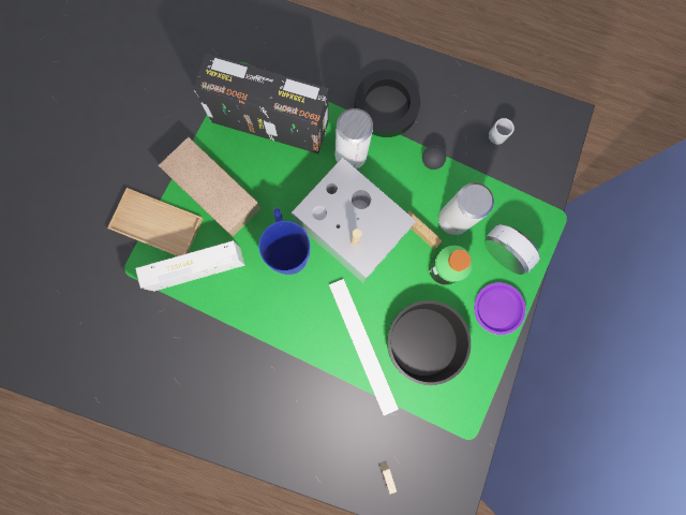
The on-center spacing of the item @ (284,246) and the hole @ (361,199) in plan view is 0.137 m.
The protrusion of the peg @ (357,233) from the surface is 0.060 m.
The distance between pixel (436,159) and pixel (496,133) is 0.112 m.
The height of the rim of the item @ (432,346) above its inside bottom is 0.049 m.
